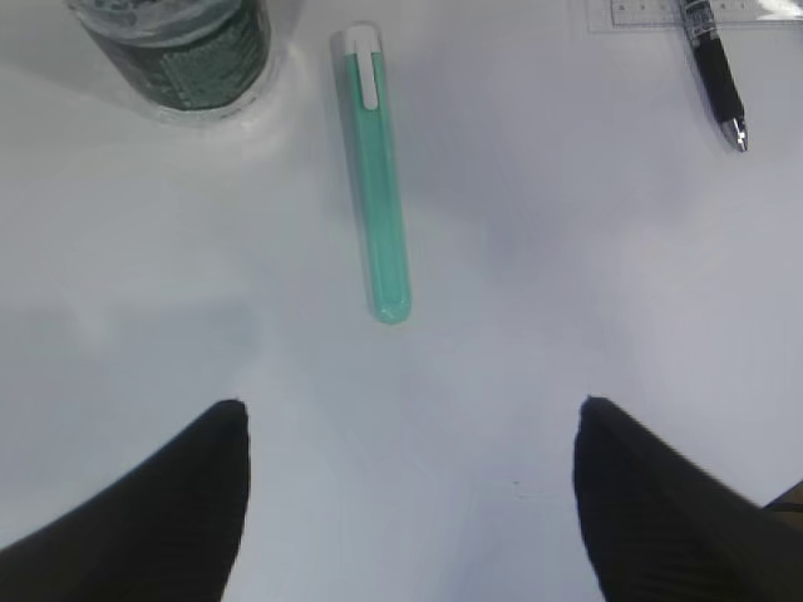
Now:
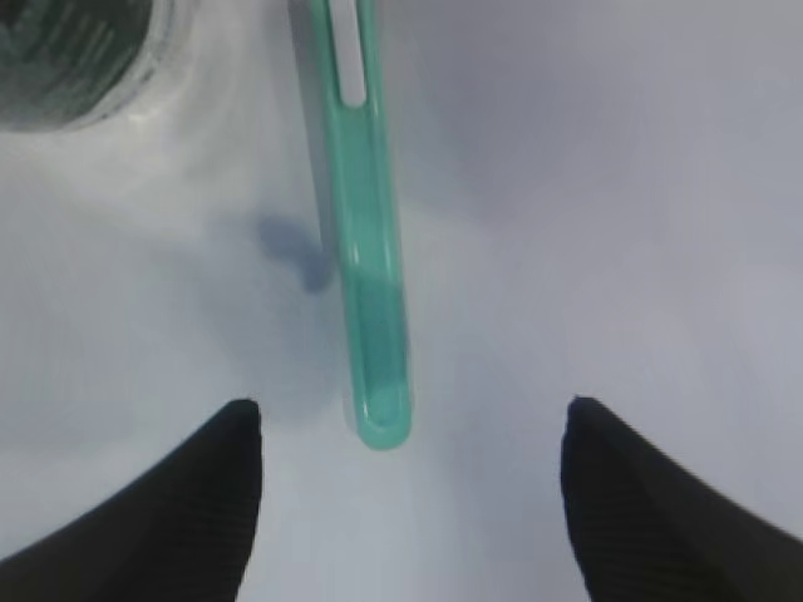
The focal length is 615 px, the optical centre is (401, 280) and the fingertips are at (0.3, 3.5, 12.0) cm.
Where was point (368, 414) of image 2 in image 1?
[382, 296]
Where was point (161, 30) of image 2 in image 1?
[265, 76]
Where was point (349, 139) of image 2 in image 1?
[367, 128]
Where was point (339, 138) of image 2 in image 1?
[362, 127]
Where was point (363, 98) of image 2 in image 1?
[375, 104]
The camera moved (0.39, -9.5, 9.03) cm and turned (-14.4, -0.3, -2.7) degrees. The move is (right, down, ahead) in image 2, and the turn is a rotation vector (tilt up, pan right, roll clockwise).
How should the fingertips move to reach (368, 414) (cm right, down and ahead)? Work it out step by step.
In image 1: (382, 296)
Lens distortion: small
With the camera's turn undone = (382, 296) rotated by (14.4, 0.3, 2.7) degrees = (388, 138)
Parallax in y = 138 - 414 = -276 px
Pixels from centre = 138 - 280 = -142 px
Depth = (focal length * move down - pixels from centre * move ahead) / parallax = (615 * (-9.5) - (-142) * 9.03) / (-276) = (-5842.5 - (-1282.26)) / (-276) = -4560.24 / (-276) = 16.5 cm
Right of the camera = (x - centre x) * depth / focal length = (368 - 401) * 16.5 / 615 = -0.9 cm
Down from the camera = (y - centre y) * depth / focal length = (414 - 280) * 16.5 / 615 = 3.6 cm
Offset = (right, down, depth) - fingertips = (-0.9, 3.6, 16.5) - (0.3, 3.5, 12.0) = (-1.2, 0.1, 4.5) cm
If I closed now, would that point be between the fingertips? no
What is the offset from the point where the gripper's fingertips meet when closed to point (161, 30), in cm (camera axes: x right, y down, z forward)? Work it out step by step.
In image 1: (265, 76)
Lens distortion: small
With the camera's turn undone = (265, 76) rotated by (14.4, 0.3, 2.7) degrees = (266, -123)
Parallax in y = -123 - 30 = -153 px
Pixels from centre = -123 - 280 = -403 px
Depth = (focal length * move down - pixels from centre * move ahead) / parallax = (615 * (-9.5) - (-403) * 9.03) / (-153) = (-5842.5 - (-3639.09)) / (-153) = -2203.41 / (-153) = 14.4 cm
Right of the camera = (x - centre x) * depth / focal length = (161 - 401) * 14.4 / 615 = -5.6 cm
Down from the camera = (y - centre y) * depth / focal length = (30 - 280) * 14.4 / 615 = -5.9 cm
Offset = (right, down, depth) - fingertips = (-5.6, -5.9, 14.4) - (0.3, 3.5, 12.0) = (-5.9, -9.4, 2.4) cm
If I closed now, would that point be between the fingertips? no
